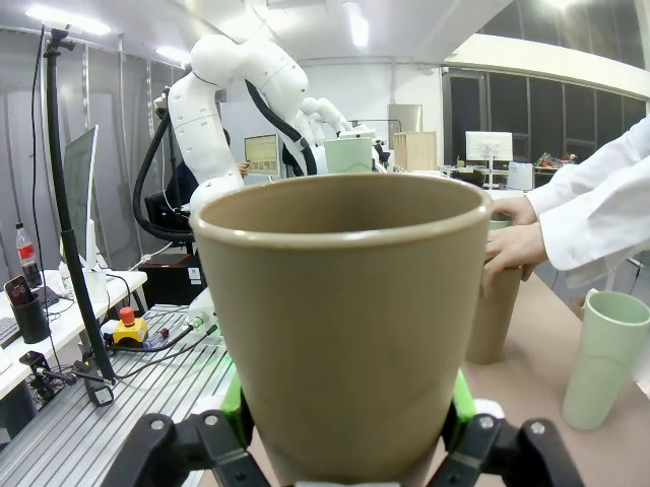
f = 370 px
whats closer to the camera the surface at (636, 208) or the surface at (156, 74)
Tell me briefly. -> Should be the surface at (636, 208).
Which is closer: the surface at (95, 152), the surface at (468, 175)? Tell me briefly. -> The surface at (95, 152).
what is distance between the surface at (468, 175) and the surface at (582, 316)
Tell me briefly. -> Roughly 3.28 m.
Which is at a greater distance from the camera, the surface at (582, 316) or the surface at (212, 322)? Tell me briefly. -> The surface at (582, 316) is further.
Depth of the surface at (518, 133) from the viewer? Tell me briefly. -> Around 5.66 m.
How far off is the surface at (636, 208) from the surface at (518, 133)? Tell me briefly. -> They're about 6.54 m apart.
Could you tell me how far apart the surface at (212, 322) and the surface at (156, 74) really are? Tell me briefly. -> That's roughly 4.25 m.
